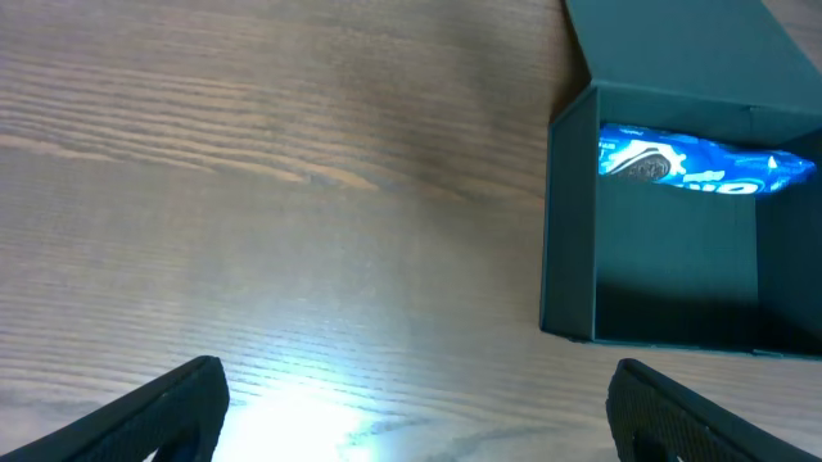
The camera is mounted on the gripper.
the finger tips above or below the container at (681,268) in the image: below
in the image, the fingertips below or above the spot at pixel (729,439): above
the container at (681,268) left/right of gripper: right
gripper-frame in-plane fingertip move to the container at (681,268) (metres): 0.234 right / 0.116 down
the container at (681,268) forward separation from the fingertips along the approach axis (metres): 0.241
